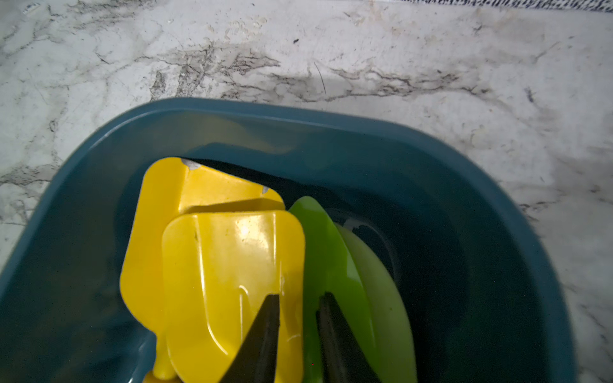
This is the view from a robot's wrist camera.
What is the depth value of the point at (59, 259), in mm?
83 millimeters.
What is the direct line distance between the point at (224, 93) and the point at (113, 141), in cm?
9.2 centimeters.
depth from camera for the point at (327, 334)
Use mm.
75 millimeters.
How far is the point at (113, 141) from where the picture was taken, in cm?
9.0 centimeters.
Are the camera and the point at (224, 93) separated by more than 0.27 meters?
No.
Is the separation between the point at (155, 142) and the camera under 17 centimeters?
Yes.
